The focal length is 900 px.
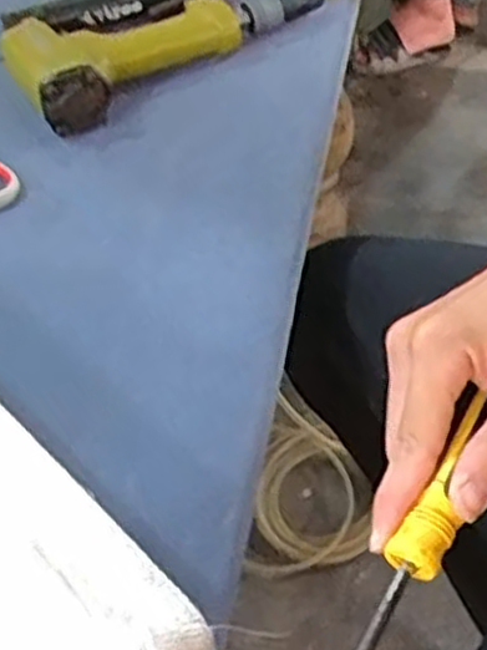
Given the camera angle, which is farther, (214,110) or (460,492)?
(214,110)

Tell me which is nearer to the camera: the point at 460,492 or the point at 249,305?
the point at 460,492

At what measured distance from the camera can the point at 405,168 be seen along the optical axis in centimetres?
178.4

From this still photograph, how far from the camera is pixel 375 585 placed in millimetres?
1233

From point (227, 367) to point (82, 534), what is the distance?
19.5 cm

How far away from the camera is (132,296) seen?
596mm

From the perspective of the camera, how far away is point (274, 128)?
69.1cm

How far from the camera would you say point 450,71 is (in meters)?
1.988

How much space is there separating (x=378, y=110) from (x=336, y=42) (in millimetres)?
1162

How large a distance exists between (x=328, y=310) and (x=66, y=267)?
7.59 inches

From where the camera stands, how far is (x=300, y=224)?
0.632 m

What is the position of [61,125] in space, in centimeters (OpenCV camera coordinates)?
(-12.6, -14.0, 68.6)

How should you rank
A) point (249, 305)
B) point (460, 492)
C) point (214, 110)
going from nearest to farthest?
point (460, 492), point (249, 305), point (214, 110)

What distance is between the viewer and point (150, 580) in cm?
37.3

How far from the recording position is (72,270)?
608mm

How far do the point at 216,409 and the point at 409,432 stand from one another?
0.618 feet

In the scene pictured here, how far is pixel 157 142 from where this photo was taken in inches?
26.88

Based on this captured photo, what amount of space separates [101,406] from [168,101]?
0.273m

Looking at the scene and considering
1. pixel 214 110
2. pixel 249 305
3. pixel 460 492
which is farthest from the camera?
pixel 214 110

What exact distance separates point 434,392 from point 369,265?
1.075ft

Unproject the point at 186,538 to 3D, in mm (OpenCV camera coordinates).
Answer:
(-29, 112, 472)
